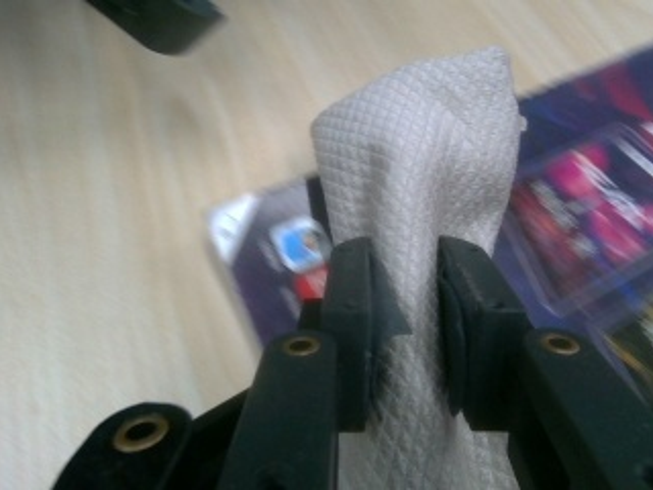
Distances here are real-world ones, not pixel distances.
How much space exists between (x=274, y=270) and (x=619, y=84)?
0.134 m

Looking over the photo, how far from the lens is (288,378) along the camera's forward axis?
0.191 feet

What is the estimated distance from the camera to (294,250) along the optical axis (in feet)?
0.391

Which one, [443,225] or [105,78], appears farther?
[105,78]

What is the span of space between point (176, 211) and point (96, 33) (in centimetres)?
8.4

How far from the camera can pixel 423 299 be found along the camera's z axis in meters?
0.079

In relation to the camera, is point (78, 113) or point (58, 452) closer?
point (58, 452)

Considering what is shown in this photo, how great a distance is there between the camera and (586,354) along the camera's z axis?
6.0 cm

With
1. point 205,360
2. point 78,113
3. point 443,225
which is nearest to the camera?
point 443,225

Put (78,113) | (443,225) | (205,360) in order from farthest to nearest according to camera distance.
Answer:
(78,113)
(205,360)
(443,225)

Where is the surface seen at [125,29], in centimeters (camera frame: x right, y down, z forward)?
(-5.4, -5.8, 12.4)

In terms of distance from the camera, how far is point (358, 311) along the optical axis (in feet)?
0.218

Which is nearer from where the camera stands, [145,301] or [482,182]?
[482,182]

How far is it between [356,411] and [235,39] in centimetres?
14.4

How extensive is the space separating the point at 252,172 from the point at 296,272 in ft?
0.133

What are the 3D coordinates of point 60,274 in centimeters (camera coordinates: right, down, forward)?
(-7.2, 0.8, 12.6)

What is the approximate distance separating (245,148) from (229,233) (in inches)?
1.44

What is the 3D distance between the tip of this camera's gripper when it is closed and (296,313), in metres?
0.027

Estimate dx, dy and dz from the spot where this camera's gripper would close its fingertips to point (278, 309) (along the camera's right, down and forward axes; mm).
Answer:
(-30, 7, 1)

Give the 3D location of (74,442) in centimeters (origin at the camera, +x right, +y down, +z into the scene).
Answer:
(-5.9, 4.6, 10.8)

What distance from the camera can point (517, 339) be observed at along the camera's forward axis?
0.068 m

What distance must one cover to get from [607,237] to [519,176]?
30mm

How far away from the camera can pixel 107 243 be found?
130 millimetres

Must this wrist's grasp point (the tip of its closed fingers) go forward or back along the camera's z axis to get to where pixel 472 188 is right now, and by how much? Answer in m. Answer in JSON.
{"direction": "back", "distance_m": 0.019}

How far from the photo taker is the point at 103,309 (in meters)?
0.121

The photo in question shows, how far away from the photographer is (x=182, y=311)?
0.396ft

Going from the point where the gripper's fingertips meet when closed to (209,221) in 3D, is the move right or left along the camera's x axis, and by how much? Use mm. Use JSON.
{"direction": "left", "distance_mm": 49}
